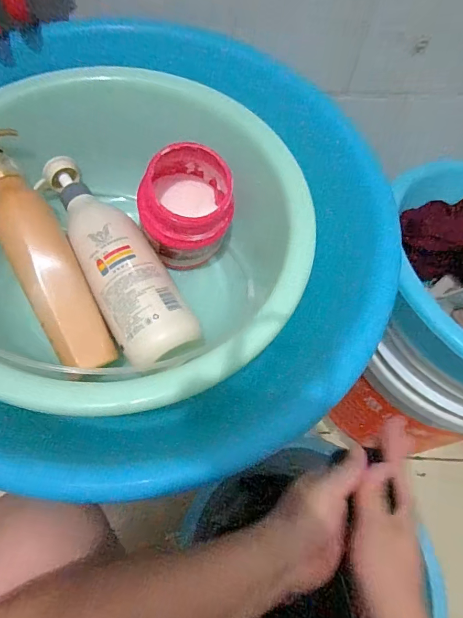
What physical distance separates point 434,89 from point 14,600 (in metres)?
0.681

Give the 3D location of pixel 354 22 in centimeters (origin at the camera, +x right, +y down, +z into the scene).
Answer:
(13.1, -31.2, 46.9)

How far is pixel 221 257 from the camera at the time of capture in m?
0.474

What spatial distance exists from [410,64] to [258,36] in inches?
7.45

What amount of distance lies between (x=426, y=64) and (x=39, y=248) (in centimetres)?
49.8

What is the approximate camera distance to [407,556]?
0.288 m

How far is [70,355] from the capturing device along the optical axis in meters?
0.334

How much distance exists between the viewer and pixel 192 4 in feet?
1.432

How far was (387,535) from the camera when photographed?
11.50 inches

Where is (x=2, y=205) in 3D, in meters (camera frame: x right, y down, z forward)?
(-0.203, -0.089, 0.330)

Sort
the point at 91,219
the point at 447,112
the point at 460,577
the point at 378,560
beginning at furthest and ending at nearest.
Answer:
the point at 460,577 > the point at 447,112 > the point at 91,219 > the point at 378,560

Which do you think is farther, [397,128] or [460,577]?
[460,577]

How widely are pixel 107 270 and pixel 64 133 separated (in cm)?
18.0

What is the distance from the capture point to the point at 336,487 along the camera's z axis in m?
0.305

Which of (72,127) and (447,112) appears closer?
(72,127)

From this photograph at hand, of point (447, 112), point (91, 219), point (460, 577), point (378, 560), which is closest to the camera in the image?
point (378, 560)

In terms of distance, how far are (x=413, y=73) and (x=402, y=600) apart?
1.839ft

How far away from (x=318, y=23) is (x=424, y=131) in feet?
0.705

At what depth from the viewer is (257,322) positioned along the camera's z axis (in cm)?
30.7

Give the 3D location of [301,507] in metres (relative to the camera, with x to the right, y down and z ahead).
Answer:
(0.052, 0.154, 0.290)

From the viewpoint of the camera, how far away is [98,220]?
0.386 m

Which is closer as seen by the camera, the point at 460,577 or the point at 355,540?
the point at 355,540

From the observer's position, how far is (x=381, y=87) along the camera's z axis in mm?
526
